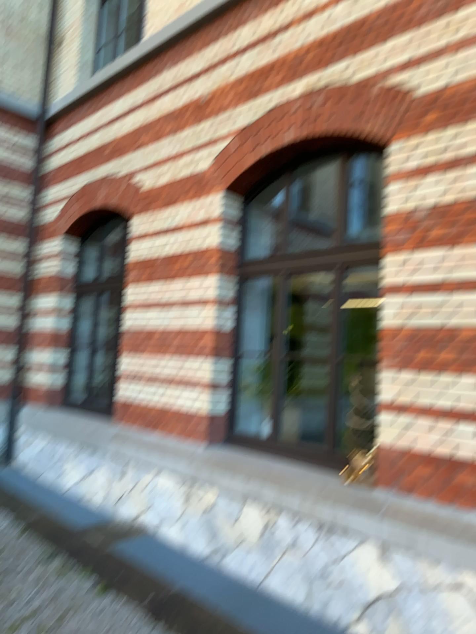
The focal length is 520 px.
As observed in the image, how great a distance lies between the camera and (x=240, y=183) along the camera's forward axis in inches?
191

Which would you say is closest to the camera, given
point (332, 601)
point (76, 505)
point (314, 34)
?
point (332, 601)

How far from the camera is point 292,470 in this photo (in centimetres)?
402

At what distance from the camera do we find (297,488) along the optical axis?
12.7 feet

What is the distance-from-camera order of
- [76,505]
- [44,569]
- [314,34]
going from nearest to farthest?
[44,569] < [314,34] < [76,505]

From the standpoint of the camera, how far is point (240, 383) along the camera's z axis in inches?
188

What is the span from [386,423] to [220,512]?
5.32 feet

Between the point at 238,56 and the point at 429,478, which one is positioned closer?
the point at 429,478

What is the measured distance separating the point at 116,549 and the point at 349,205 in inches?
130

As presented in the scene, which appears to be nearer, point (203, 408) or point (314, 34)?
point (314, 34)

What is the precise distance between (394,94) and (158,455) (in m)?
3.67

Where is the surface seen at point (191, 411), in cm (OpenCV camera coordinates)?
(-43, 94, 484)

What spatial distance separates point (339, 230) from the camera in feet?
13.6

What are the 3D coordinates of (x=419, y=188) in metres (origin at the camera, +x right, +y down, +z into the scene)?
(1.20, -0.81, 3.45)

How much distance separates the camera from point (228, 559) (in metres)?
3.91

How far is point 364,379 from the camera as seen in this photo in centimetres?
383

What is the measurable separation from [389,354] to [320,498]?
1137 millimetres

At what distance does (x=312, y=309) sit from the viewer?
4.25 metres

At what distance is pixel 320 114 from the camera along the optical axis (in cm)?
415

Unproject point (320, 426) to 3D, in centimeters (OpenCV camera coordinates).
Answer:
(67, 93, 420)

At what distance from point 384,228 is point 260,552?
2507 millimetres

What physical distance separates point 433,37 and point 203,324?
9.57 feet
